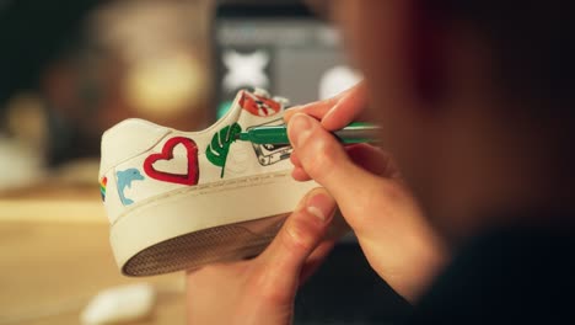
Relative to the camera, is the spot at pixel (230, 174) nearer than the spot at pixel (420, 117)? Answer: no
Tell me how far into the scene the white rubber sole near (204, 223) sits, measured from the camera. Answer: approximately 89.3 centimeters
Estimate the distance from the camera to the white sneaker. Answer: approximately 89.7 centimeters
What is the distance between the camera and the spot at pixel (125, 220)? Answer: approximately 89.9 centimeters
